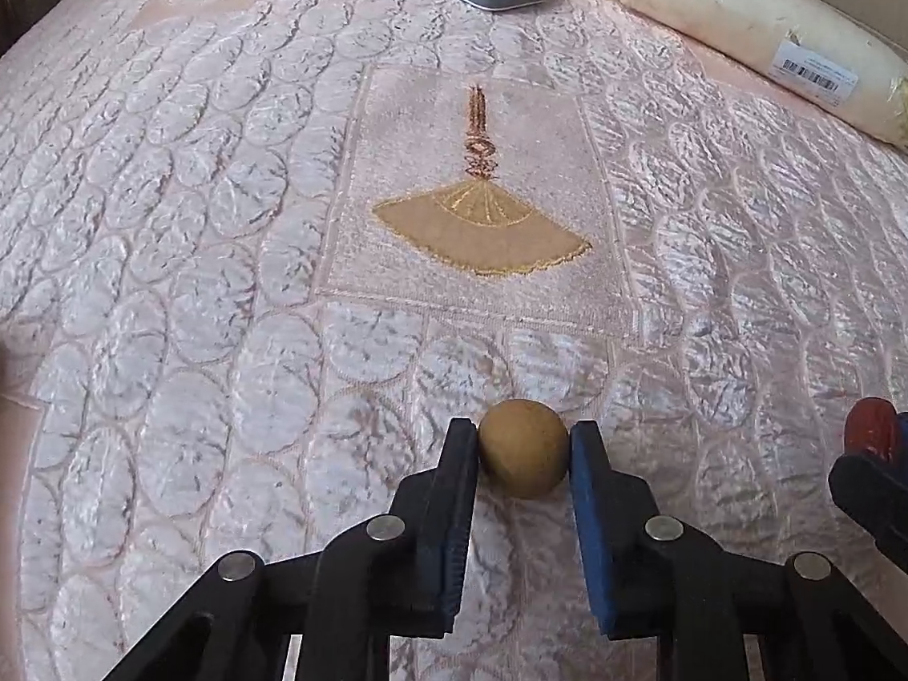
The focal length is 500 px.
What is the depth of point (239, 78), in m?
0.19
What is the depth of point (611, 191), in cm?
19.2
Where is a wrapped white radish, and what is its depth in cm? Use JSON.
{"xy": [782, 38], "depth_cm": 24.2}
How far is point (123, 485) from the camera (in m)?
0.10
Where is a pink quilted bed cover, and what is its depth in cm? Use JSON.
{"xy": [205, 196], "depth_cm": 15.5}
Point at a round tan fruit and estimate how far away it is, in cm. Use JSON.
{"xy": [524, 457], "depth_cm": 11.2}
